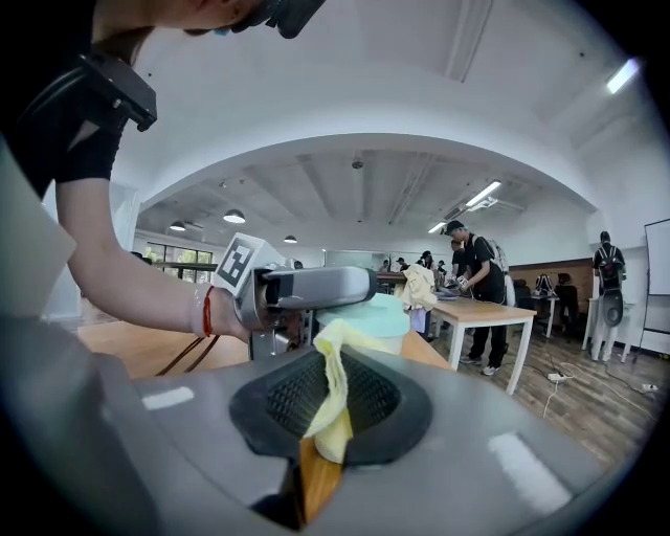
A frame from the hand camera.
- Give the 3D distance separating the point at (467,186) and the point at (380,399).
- Approximately 489.8 centimetres
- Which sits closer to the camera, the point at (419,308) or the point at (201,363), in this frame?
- The point at (201,363)
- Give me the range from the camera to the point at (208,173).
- Approximately 146.0 centimetres
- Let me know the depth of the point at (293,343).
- Approximately 15.8 centimetres
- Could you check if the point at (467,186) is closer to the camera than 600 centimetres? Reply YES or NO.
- YES
